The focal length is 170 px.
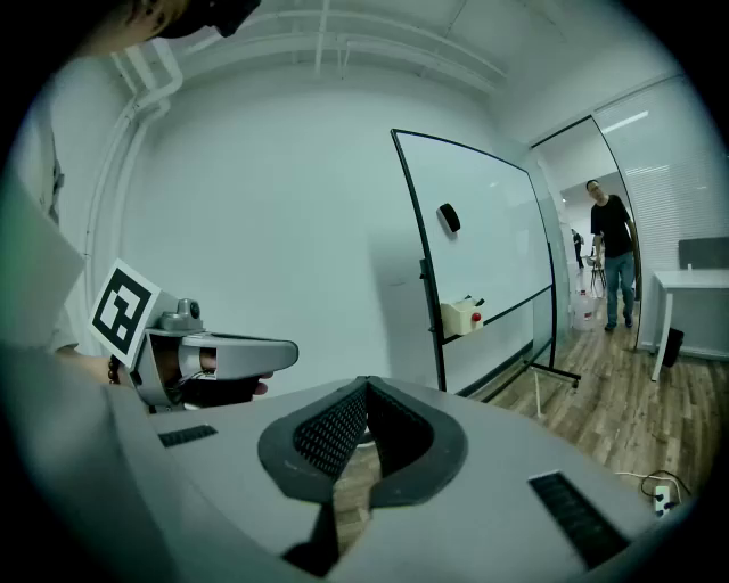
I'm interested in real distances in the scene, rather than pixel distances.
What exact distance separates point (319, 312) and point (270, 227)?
1.854ft

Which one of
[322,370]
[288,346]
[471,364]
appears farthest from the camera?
[471,364]

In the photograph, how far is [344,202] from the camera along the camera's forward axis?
3.224 ft

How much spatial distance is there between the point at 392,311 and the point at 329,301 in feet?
1.285

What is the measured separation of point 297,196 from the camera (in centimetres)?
91.0

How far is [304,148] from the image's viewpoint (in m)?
0.910

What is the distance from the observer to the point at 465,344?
1.210 meters

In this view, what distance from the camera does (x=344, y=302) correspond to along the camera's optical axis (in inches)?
38.89

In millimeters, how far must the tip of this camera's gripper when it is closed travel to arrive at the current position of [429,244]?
580

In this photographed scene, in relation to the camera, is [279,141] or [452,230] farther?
[279,141]

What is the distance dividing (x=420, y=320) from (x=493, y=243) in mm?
649

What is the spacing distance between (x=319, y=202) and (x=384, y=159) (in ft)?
1.900

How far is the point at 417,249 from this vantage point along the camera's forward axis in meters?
1.105

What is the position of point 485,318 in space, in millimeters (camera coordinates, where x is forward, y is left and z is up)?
(675, -535, -129)

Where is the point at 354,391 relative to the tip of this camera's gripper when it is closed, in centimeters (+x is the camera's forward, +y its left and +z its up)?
(-1.7, -0.1, -0.5)

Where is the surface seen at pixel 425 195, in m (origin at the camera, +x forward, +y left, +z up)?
(0.587, -0.225, 0.358)

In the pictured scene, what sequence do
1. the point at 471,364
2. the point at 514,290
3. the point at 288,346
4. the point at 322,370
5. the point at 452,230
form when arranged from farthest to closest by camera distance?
the point at 471,364
the point at 322,370
the point at 514,290
the point at 452,230
the point at 288,346

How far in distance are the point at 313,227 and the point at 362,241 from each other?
30.1 centimetres

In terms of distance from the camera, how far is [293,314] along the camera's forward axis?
912mm

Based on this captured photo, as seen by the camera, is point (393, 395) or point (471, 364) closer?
point (393, 395)

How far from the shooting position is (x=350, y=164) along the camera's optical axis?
3.247 ft

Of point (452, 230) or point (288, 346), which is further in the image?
point (452, 230)

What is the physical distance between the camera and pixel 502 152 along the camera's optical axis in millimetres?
1340

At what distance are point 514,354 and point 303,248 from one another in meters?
2.170

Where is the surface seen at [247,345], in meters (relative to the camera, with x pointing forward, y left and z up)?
(0.119, 0.095, -0.045)

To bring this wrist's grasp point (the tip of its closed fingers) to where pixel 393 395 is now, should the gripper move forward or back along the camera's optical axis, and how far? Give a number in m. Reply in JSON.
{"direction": "back", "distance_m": 0.025}

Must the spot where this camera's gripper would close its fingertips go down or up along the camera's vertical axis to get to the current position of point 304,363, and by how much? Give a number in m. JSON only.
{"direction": "down", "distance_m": 0.381}
